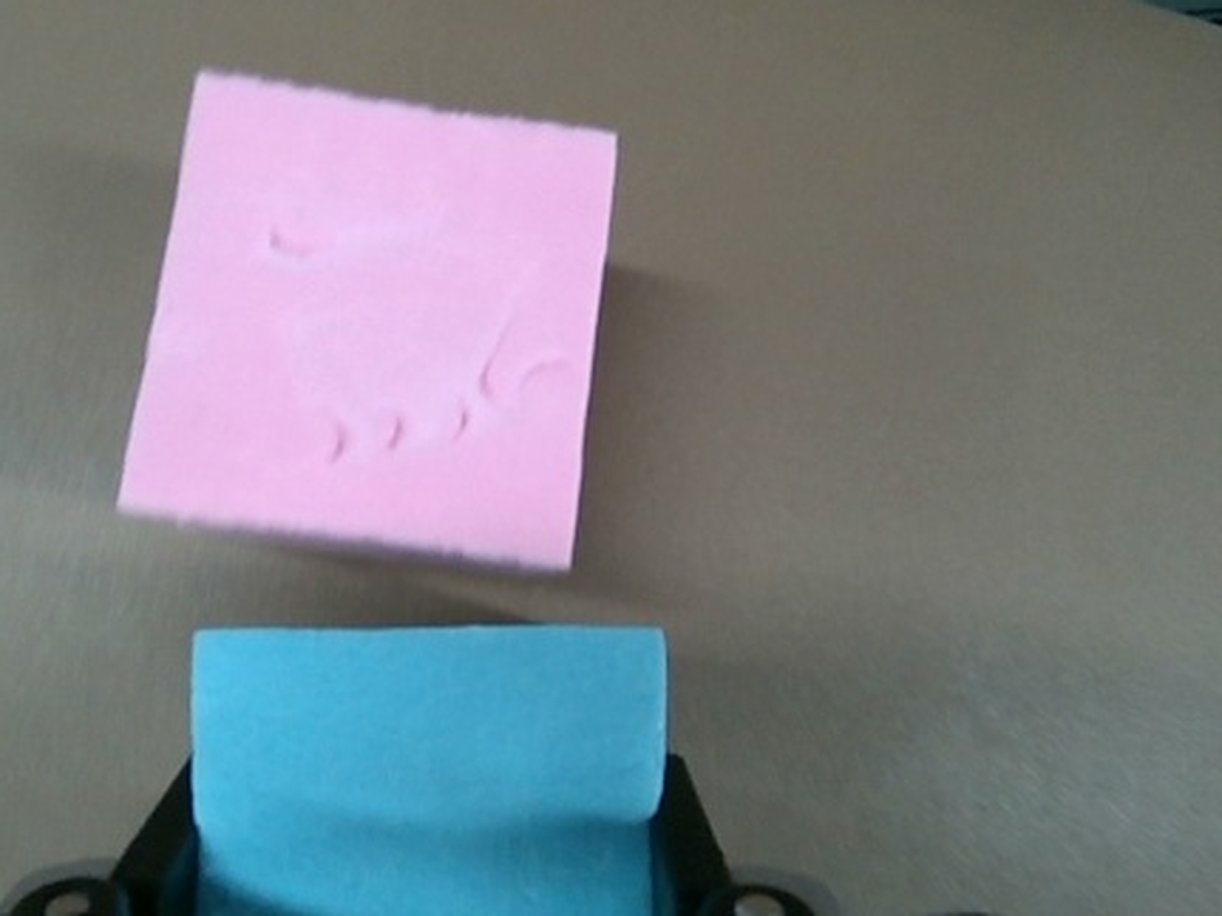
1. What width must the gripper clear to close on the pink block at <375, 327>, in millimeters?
About 61 millimeters.
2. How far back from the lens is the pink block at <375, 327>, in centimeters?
About 15.3 centimeters.
